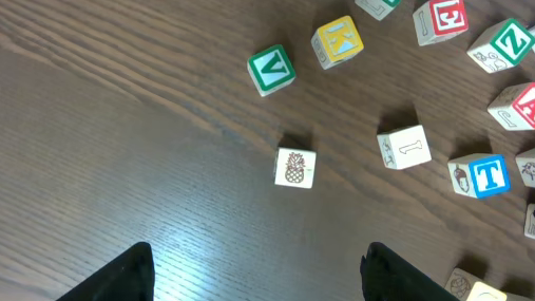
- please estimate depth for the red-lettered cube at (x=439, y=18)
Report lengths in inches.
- ~11.0 in.
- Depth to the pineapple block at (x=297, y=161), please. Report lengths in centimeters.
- ~27.6 cm.
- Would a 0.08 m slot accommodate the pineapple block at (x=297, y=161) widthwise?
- Yes.
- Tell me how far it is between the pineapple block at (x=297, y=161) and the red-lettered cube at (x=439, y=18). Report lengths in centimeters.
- ~16.6 cm.
